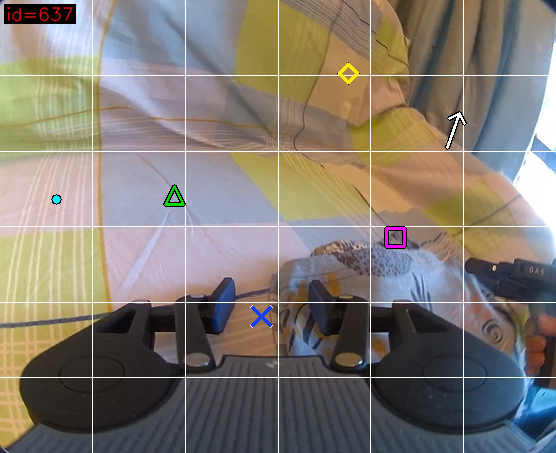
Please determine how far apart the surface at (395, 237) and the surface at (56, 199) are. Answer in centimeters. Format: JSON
{"result_cm": 32.5}
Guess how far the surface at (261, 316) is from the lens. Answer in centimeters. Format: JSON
{"result_cm": 15.5}
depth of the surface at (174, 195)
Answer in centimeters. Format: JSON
{"result_cm": 22.1}
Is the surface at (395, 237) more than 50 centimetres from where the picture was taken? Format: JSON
{"result": false}
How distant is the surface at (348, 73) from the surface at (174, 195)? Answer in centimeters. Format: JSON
{"result_cm": 39.8}
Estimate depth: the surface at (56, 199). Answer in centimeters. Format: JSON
{"result_cm": 15.8}
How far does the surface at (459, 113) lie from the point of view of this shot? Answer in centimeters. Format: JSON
{"result_cm": 44.0}
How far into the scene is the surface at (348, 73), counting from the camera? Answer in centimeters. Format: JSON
{"result_cm": 41.8}
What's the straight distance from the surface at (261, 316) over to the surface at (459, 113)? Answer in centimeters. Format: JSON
{"result_cm": 60.3}
